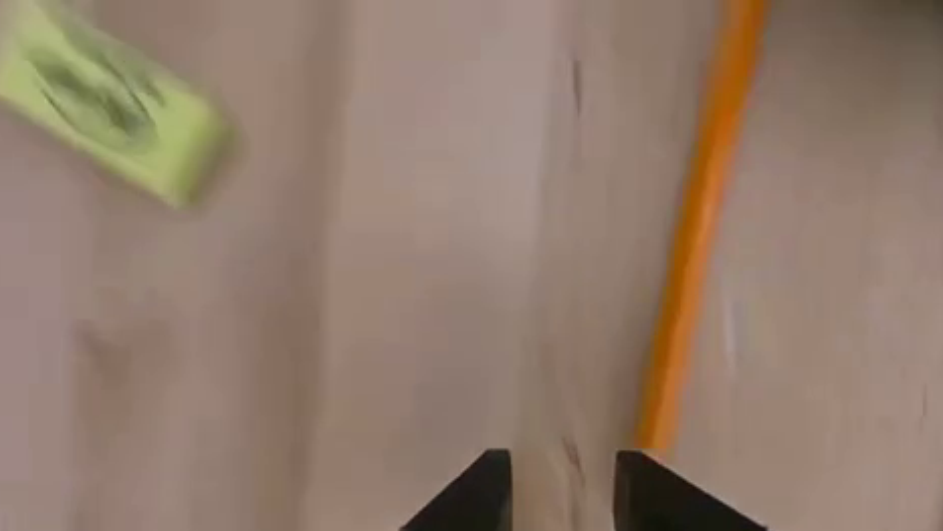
**Question:** Looking from the camera, should the label 'the orange pencil located at x=695, y=219 is on the left of the yellow eraser located at x=106, y=101' be rejected?
**Answer:** yes

**Question:** After giving the photo a quarter turn to the left, is the gripper above or below the yellow eraser located at x=106, y=101?
**Answer:** above

**Question:** Which half of the frame is the worse place to drop a tool that must not touch the orange pencil located at x=695, y=219, left or right?
**Answer:** right

